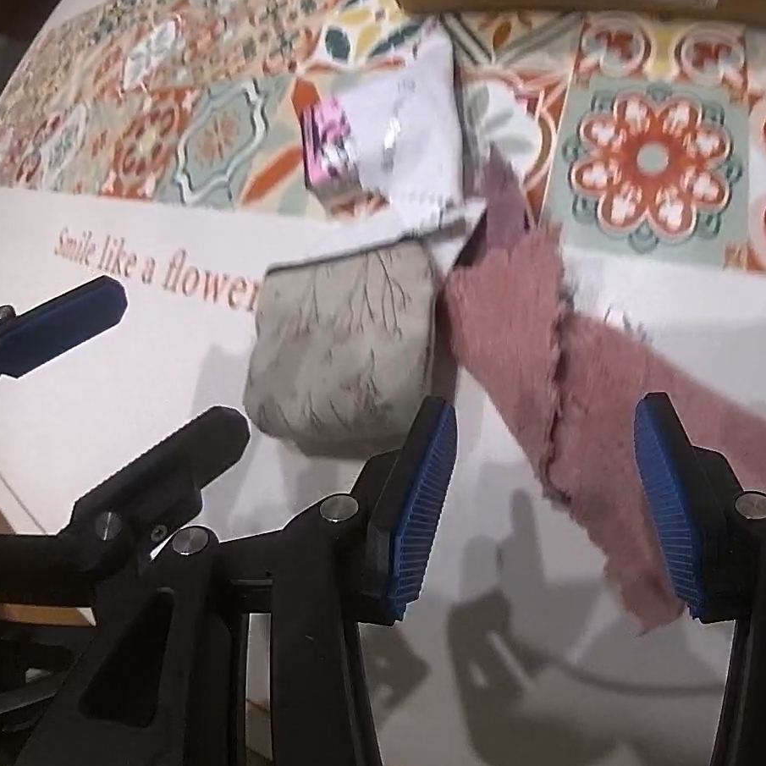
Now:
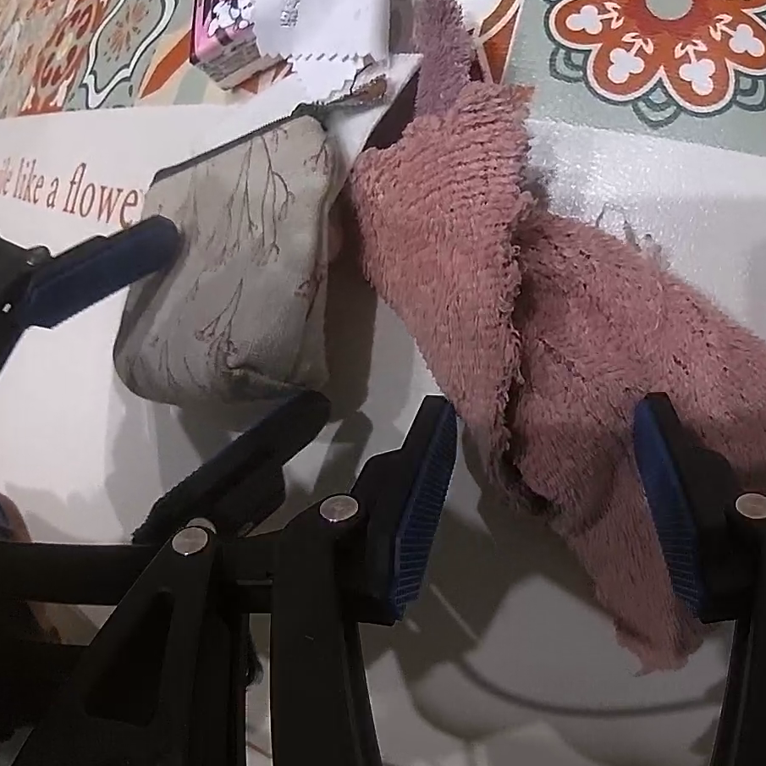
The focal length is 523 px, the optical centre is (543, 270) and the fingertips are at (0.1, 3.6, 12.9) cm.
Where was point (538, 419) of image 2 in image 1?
[568, 447]
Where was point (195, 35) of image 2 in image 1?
[308, 167]
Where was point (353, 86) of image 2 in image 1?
[441, 221]
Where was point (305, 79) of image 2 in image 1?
[400, 211]
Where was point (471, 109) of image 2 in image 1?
[526, 244]
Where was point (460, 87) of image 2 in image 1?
[519, 230]
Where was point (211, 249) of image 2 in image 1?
[335, 328]
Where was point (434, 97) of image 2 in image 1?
[501, 235]
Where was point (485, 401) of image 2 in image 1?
[535, 432]
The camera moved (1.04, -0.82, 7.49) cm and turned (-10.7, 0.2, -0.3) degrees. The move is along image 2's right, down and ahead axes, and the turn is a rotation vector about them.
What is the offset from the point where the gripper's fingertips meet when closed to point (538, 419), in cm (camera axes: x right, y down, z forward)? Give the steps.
Same point in image 1: (568, 447)
Lens distortion: small
Without the rotation = (568, 447) rotated by (10.7, -0.2, 0.3) degrees = (564, 344)
Parallax in y = 344 - 419 = -75 px
Pixels from centre = 344 - 270 = 74 px
Depth = (focal length * move down - pixels from centre * move ahead) / parallax = (523 * (-0.82) - 74 * 7.49) / (-75) = (-428.86 - 554.26) / (-75) = -983.12 / (-75) = 13.1 cm
Right of the camera = (x - centre x) * depth / focal length = (538 - 543) * 13.1 / 523 = -0.1 cm
Down from the camera = (y - centre y) * depth / focal length = (419 - 270) * 13.1 / 523 = 3.7 cm
Offset = (right, down, depth) - fingertips = (-0.1, 3.7, 13.1) - (0.1, 3.6, 12.9) = (-0.2, 0.1, 0.2) cm
Would closing now pinch that exact spot? yes
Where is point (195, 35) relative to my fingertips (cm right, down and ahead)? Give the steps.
Same point in image 1: (308, 167)
Lens distortion: too large to triangulate
Depth: about 14.1 cm
Right of the camera: about -12.3 cm
Down from the camera: about -8.3 cm
Offset = (right, down, depth) - fingertips = (-12.3, -8.3, 14.1) - (0.1, 3.6, 12.9) = (-12.4, -11.9, 1.2) cm
Would closing now pinch that exact spot? no
